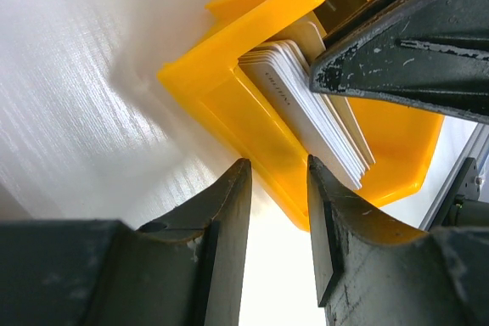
The along-axis distance from the fingertips to the yellow bin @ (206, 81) works out to nine millimetres.
Lining my fingers up with the yellow bin takes a sideways move of twenty-seven millimetres left.
